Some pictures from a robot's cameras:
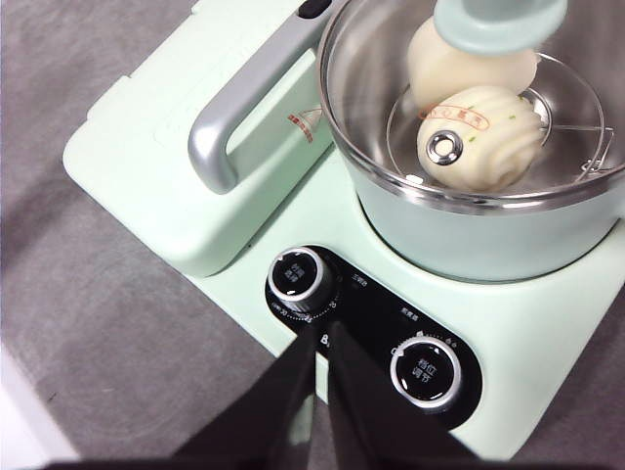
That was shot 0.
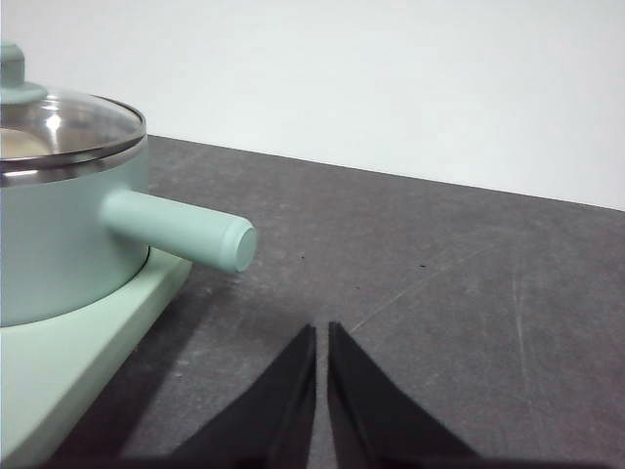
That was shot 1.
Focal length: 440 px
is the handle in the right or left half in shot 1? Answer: left
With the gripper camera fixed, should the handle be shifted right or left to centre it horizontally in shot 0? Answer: right
